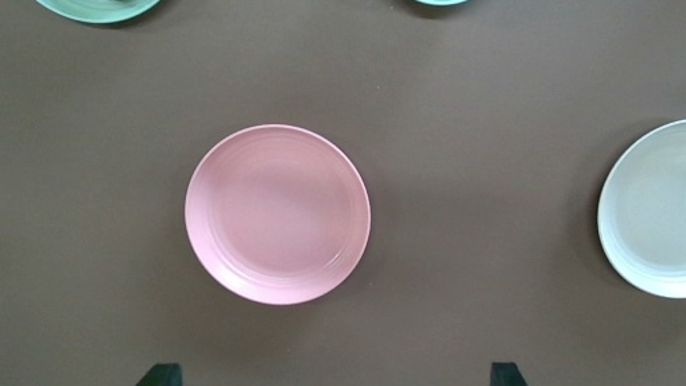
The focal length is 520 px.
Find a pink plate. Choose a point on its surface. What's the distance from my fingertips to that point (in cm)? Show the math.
Where the fingertips would meet: pixel (338, 375), depth ≈ 16.4 cm
Pink plate: pixel (278, 213), depth ≈ 58.1 cm
Forward = object depth - fingertip depth = 58.1 - 16.4 = 41.7 cm
Right of the fingertips ≈ -9.2 cm
Down from the fingertips ≈ -2.2 cm
Straight-line distance = sqrt(forward^2 + right^2 + down^2) = sqrt(41.7^2 + (-9.2)^2 + (-2.2)^2) = 42.8 cm
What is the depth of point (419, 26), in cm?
54.1
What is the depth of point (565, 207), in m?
0.574
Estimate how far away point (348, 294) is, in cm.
59.8
